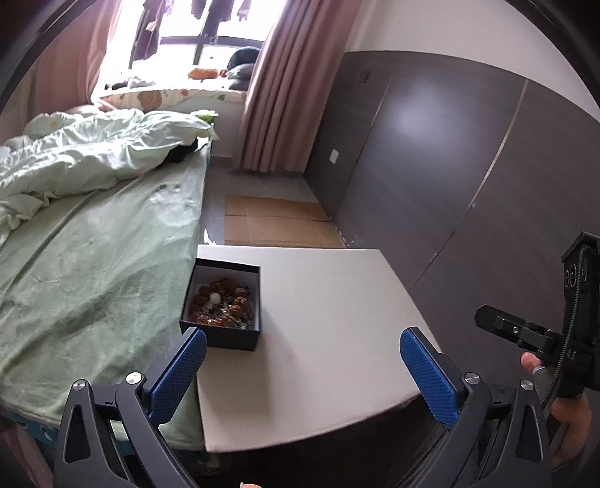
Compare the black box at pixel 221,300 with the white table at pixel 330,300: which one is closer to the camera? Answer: The black box
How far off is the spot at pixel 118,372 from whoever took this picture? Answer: 20.5cm
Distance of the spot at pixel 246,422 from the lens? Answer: 22.4cm
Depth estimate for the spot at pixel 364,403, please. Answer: 28.0cm
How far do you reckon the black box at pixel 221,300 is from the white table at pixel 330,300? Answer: 19.5cm
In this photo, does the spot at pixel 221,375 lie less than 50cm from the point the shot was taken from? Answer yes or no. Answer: Yes
